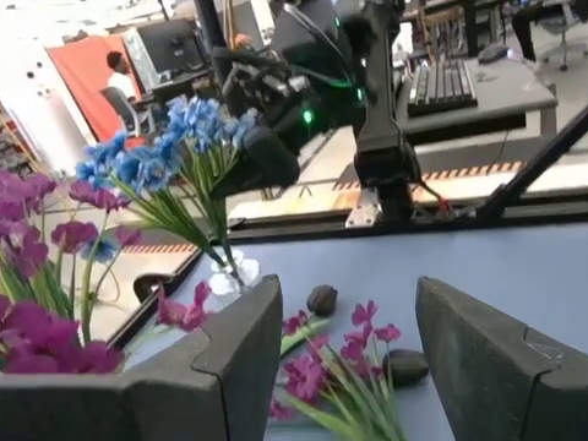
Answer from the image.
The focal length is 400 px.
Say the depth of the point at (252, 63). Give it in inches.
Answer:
15 inches
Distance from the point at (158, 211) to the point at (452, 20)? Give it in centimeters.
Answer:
375 centimeters
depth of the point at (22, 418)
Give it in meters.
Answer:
0.04 meters
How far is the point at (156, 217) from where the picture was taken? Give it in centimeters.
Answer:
48 centimeters
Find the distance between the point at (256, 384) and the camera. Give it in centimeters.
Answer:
8 centimeters
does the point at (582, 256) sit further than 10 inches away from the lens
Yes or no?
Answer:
Yes
